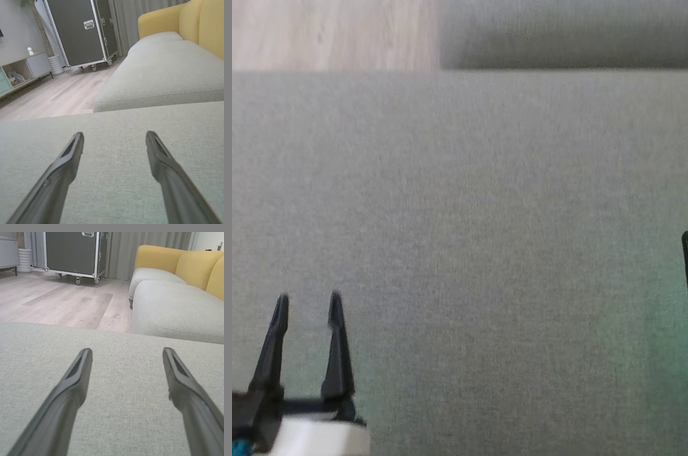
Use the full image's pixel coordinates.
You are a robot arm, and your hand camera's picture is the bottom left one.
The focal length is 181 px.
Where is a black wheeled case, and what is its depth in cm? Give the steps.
Pixel: (73, 235)
Opposite edges: (45, 241), (100, 241)
Apparent size = 100 - 45 = 55 px
True size: about 71.2 cm
Depth = focal length * true size / apparent size = 181 * 71.2 / 55 = 234.3 cm
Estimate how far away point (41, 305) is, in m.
1.61
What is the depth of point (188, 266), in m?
2.07
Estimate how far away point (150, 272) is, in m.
2.08
